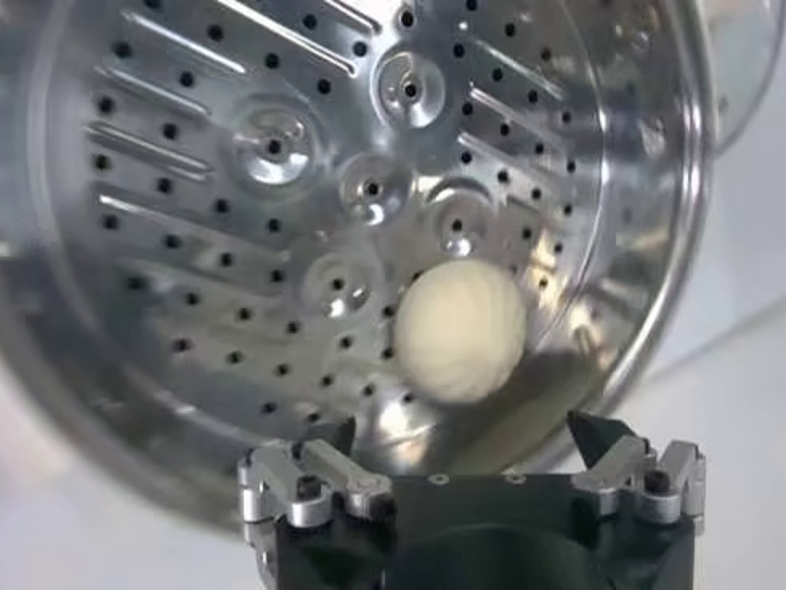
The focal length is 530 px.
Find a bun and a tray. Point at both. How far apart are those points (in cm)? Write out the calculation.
Bun: pixel (461, 329), depth ≈ 26.8 cm
Tray: pixel (228, 225), depth ≈ 24.6 cm
Gap across the image ≈ 12.0 cm
Depth gap = 26.8 - 24.6 = 2.2 cm
Straight-line distance = sqrt(gap across the image^2 + depth gap^2) = sqrt(12.0^2 + 2.2^2) = 12.2 cm
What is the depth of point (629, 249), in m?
0.289
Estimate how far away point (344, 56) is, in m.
0.243
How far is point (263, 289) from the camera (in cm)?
26.0
